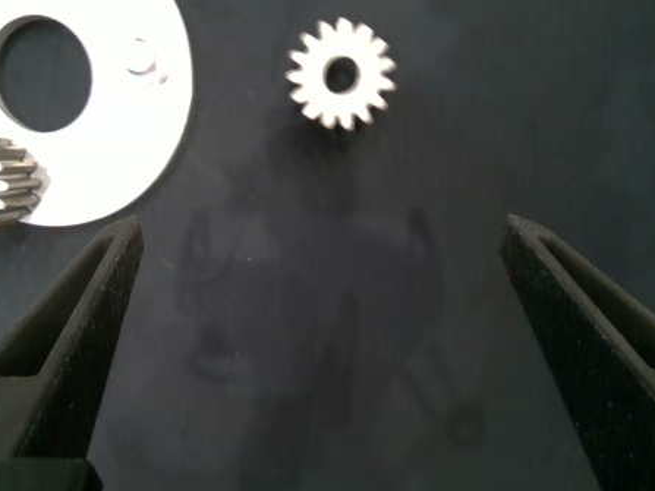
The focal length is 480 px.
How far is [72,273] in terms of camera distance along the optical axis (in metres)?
0.10

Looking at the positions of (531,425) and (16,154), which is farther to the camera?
(531,425)

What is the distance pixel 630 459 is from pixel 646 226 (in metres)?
0.19

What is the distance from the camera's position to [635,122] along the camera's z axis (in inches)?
8.94

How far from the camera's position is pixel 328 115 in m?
0.20

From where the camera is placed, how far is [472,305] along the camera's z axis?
0.24m

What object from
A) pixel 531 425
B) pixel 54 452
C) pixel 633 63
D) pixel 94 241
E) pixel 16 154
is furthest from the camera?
pixel 531 425

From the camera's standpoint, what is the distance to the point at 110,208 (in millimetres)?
215

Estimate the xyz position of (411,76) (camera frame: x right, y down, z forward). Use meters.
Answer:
(0.036, -0.075, 0.218)

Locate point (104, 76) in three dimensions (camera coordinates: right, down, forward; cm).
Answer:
(-10.0, -7.6, 20.4)

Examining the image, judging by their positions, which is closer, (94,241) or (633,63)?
(94,241)

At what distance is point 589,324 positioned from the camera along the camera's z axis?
94 millimetres

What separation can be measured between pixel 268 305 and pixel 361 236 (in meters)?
0.06

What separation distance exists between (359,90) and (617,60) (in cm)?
11.8

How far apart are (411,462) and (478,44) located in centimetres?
20.9

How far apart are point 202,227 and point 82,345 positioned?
146mm

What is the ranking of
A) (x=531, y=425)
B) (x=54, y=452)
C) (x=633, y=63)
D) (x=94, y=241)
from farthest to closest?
(x=531, y=425), (x=633, y=63), (x=94, y=241), (x=54, y=452)

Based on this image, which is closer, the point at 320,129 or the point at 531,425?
the point at 320,129

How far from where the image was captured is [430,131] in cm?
22.3

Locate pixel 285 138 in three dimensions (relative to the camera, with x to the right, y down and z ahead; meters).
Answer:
(-0.020, -0.049, 0.220)

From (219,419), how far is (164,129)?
151 mm

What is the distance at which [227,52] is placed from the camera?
211 mm

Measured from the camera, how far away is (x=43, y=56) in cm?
20.6
